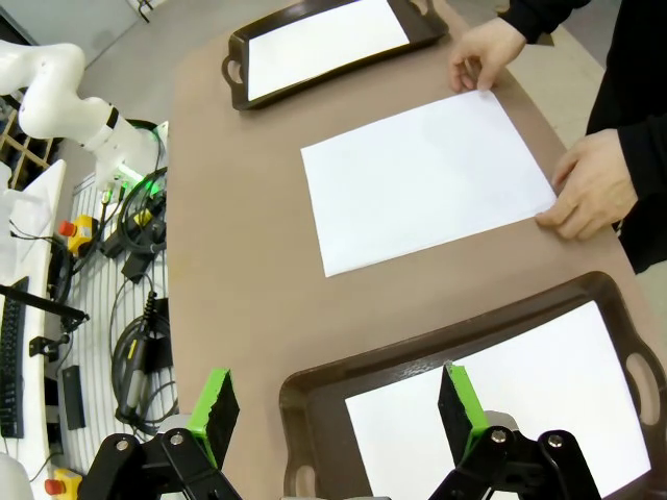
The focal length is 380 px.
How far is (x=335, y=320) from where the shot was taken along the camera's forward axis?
43.3 centimetres

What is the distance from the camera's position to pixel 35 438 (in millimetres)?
607

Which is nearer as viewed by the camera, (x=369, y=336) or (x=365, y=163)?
(x=369, y=336)

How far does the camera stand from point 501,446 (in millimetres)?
86

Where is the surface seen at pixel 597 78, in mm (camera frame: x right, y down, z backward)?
(1313, -912, -1386)

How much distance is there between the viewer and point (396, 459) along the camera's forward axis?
0.350m

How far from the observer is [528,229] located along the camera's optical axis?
15.74 inches

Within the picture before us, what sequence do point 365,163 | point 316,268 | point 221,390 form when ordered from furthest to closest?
point 365,163 > point 316,268 > point 221,390

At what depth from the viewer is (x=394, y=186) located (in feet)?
1.549

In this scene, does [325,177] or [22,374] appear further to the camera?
[22,374]

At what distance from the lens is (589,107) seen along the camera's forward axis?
1.350m

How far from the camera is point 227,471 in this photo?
15.90 inches

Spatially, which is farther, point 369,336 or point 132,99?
point 132,99

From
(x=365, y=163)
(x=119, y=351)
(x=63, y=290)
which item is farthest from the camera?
(x=63, y=290)

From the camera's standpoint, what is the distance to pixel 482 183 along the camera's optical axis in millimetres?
437

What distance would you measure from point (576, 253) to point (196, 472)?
43.4cm

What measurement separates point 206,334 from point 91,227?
588 mm

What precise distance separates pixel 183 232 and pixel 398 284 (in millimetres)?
344

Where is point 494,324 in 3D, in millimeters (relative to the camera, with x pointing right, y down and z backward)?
(169, 68, -370)

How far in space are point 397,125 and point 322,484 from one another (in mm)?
473

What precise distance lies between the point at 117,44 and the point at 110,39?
0.316 metres

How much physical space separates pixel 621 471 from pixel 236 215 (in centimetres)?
59.9

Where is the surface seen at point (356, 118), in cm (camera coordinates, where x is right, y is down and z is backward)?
(3.2, -21.3, -53.2)
